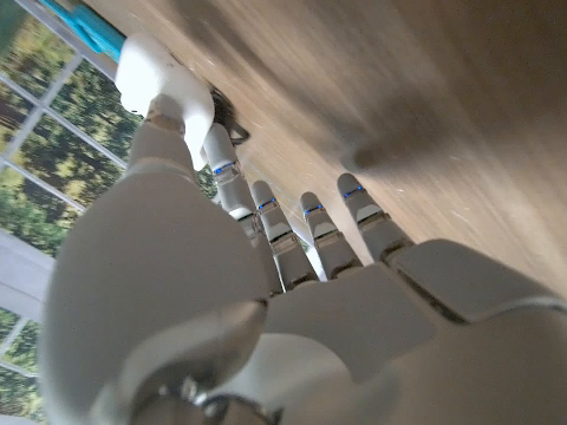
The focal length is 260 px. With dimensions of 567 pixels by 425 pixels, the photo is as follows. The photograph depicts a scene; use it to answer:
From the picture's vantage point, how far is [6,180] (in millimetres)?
532

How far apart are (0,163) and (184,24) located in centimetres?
63.2

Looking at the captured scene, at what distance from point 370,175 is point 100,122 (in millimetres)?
627

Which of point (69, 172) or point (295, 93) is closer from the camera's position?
point (295, 93)

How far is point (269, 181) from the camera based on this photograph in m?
0.419

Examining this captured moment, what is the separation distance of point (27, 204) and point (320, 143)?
2.255 ft

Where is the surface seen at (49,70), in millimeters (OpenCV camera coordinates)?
(-484, -269, 529)

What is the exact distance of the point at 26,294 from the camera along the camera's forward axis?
0.576 metres

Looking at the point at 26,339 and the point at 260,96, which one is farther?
the point at 26,339

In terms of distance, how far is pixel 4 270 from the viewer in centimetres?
55.5

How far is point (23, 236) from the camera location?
0.557m

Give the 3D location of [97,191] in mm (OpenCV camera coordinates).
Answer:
(-430, -44, 590)

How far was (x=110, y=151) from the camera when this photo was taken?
0.585 m

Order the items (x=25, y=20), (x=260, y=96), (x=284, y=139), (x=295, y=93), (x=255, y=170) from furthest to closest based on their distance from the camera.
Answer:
(x=25, y=20) > (x=255, y=170) > (x=284, y=139) > (x=260, y=96) > (x=295, y=93)

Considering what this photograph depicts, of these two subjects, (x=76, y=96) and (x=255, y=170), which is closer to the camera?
(x=255, y=170)

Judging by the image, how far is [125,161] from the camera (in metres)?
0.598

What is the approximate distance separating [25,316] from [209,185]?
0.510m

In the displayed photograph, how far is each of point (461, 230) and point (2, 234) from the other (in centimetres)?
81.2

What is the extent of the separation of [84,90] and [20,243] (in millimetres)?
342

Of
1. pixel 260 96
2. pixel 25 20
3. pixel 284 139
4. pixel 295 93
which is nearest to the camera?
pixel 295 93

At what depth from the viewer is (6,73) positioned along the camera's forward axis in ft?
1.665

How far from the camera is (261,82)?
0.169 m

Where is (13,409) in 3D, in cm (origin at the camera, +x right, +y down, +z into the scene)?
(-66.4, 44.5, 60.8)
